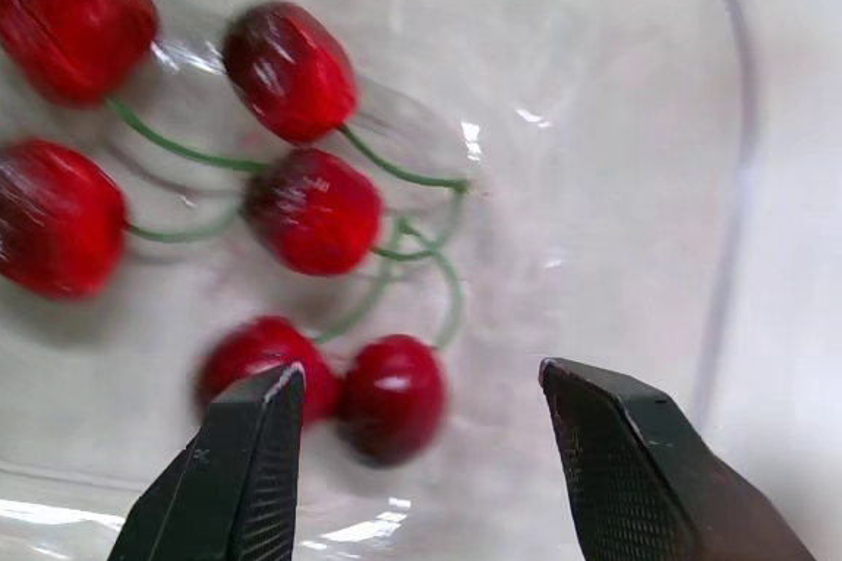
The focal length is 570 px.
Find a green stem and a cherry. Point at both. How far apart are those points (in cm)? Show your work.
Green stem: at (237, 164), depth ≈ 13.5 cm
Cherry: at (391, 402), depth ≈ 13.8 cm
Difference in the image plane ≈ 6.7 cm
Depth difference = 13.8 - 13.5 = 0.3 cm
Distance = √(difference in the image plane² + depth difference²) = √(6.7² + 0.3²) = 6.7 cm
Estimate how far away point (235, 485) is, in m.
0.066
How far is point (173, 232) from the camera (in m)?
0.131
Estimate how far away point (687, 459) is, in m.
0.067
